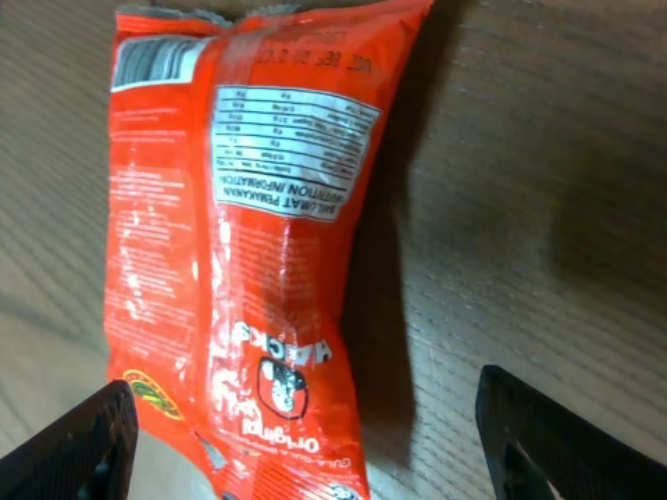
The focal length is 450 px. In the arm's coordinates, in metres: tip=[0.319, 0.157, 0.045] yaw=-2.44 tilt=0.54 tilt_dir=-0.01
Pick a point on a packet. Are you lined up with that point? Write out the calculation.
Packet: at (250, 99)
Spot straight below the gripper: (334, 373)
Error right in the picture ~ -0.021 m
Error up in the picture ~ 0.070 m
Picture right, in the arm's axes = (cos(yaw), sin(yaw)) = (cos(-2.44), sin(-2.44)) = (-0.764, -0.645)
Picture up, in the arm's axes = (-sin(yaw), cos(yaw)) = (0.645, -0.764)
Move = error right * picture right + error up * picture up = -0.021 * (-0.764, -0.645) + 0.070 * (0.645, -0.764) = (0.061, -0.040) m
New position = tip + move = (0.319, 0.157) + (0.061, -0.040) = (0.380, 0.117) m
Distance to move = sqrt(0.061**2 + (-0.040)**2) = 0.073 m
Lined up (within 0.02 m)? 0.073 >= 0.02, so no
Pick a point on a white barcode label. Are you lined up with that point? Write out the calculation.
White barcode label: at (154, 57)
Spot straight below the gripper: (334, 373)
Error right in the picture ~ -0.057 m
Error up in the picture ~ 0.087 m
Picture right, in the arm's axes = (cos(yaw), sin(yaw)) = (cos(-2.44), sin(-2.44)) = (-0.764, -0.645)
Picture up, in the arm's axes = (-sin(yaw), cos(yaw)) = (0.645, -0.764)
Move = error right * picture right + error up * picture up = -0.057 * (-0.764, -0.645) + 0.087 * (0.645, -0.764) = (0.100, -0.030) m
New position = tip + move = (0.319, 0.157) + (0.100, -0.030) = (0.419, 0.127) m
Distance to move = sqrt(0.100**2 + (-0.030)**2) = 0.104 m
Lined up (within 0.02 m)? 0.104 >= 0.02, so no
